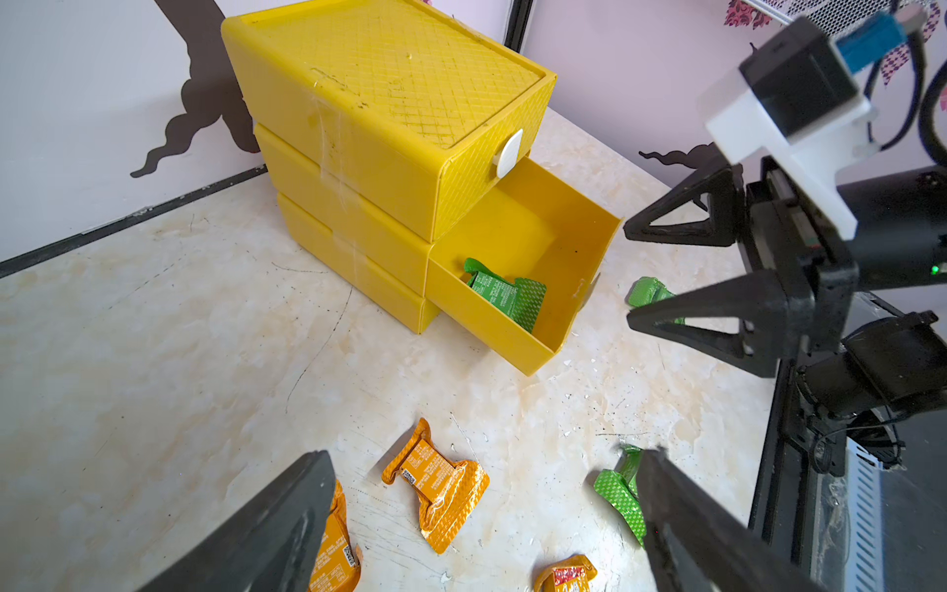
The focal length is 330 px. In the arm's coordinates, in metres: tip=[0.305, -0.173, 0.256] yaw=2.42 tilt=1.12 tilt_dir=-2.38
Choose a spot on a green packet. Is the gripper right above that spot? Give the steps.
Green packet: pixel (518, 299)
Going straight down, the gripper lands at: (428, 523)
Offset right in the picture ≈ 0.066 m
Offset up in the picture ≈ 0.162 m
Picture right, in the arm's axes = (cos(yaw), sin(yaw)) = (cos(2.42), sin(2.42)) = (-0.751, 0.661)
Picture up, in the arm's axes = (-sin(yaw), cos(yaw)) = (-0.661, -0.751)
Move = offset right × picture right + offset up × picture up = 0.066 × (-0.751, 0.661) + 0.162 × (-0.661, -0.751) = (-0.157, -0.078) m
Goal = tip + move = (0.305, -0.173) + (-0.157, -0.078) = (0.148, -0.251) m
Length of the move = √((-0.157)² + (-0.078)²) = 0.175 m
Lined up (within 0.02 m)? 0.175 ≥ 0.02, so no
